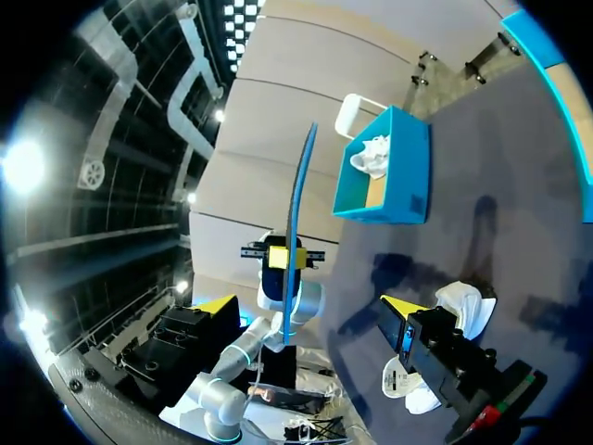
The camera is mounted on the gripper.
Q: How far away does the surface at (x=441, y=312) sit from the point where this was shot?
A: 2.9 inches
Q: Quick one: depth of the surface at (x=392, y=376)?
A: 8.6 inches
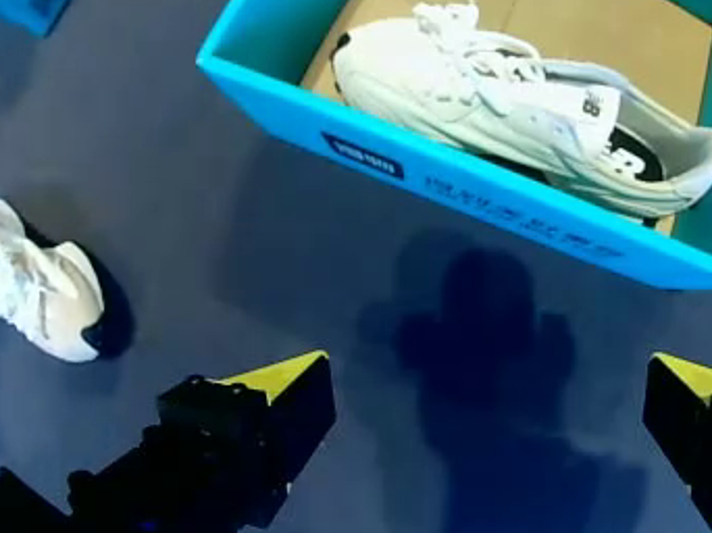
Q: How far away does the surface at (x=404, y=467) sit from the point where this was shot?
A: 13.7 inches
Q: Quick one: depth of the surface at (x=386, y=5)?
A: 13.6 inches
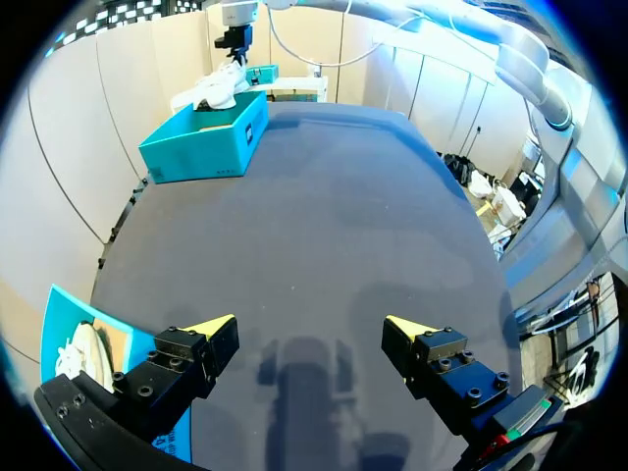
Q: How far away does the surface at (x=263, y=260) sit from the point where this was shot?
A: 13.8 inches
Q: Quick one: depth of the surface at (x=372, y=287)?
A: 12.8 inches
